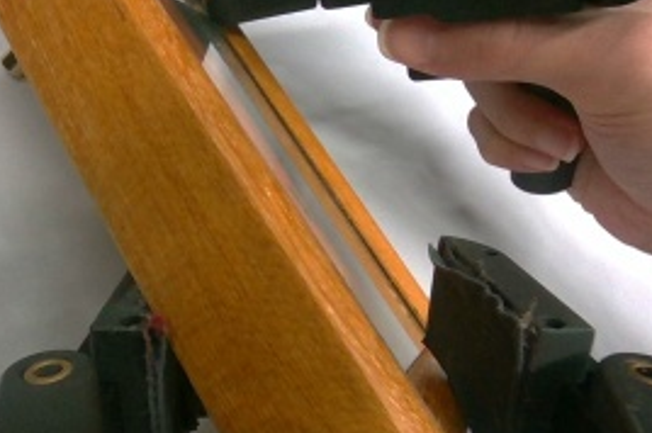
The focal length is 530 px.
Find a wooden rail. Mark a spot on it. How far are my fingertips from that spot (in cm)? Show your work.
Where the fingertips would meet: pixel (312, 298), depth: about 11.4 cm
Wooden rail: pixel (239, 251), depth: about 7.5 cm
Ahead = object depth - fingertip depth = 7.5 - 11.4 = -3.9 cm
Right of the fingertips: about -1.4 cm
Down from the fingertips: about -0.9 cm
Distance = sqrt(ahead^2 + right^2 + down^2) = sqrt((-3.9)^2 + (-1.4)^2 + (-0.9)^2) = 4.2 cm
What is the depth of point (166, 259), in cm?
7.8
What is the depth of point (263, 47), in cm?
23.3
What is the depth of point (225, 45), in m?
0.173
